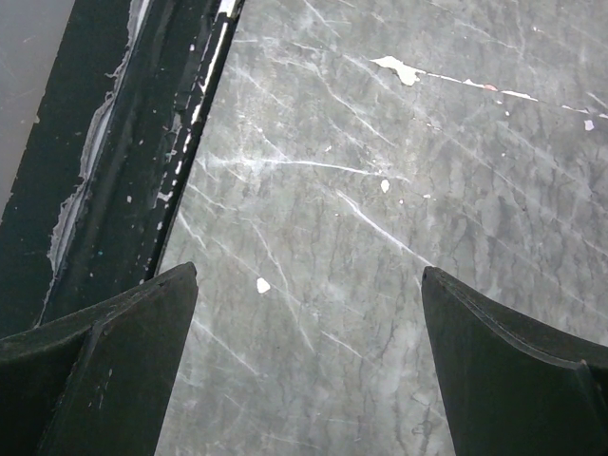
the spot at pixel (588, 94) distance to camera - 10.6 inches
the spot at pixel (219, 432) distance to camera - 10.8 inches
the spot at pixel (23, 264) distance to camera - 11.6 inches
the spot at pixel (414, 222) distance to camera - 10.8 inches
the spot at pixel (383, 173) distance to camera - 11.0 inches
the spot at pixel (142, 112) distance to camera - 11.8 inches
